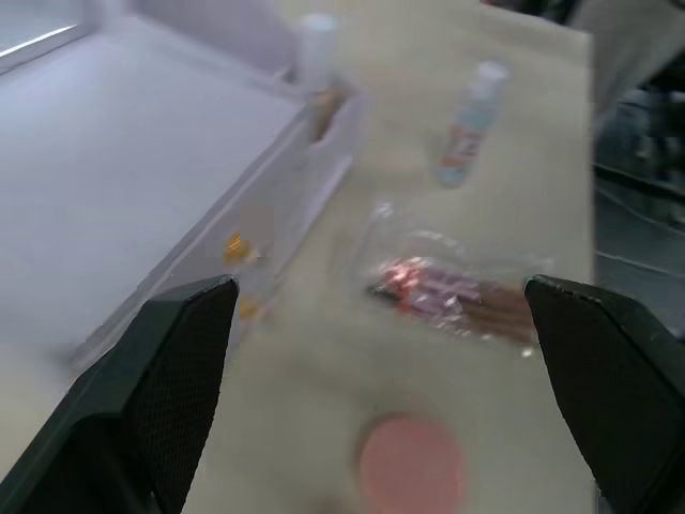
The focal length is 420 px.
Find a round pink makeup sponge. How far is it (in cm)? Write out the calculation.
Location: (410, 487)
Edges: (359, 465), (460, 465)
Size in pixels = 460 − 359 = 101 px
True size ≈ 5.4 cm
Distance from the camera = focal length × true size / size in pixels = 420 × 5.4 / 101 = 22.5 cm
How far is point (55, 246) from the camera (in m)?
0.156
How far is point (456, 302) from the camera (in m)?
0.304
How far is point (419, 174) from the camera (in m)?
0.399
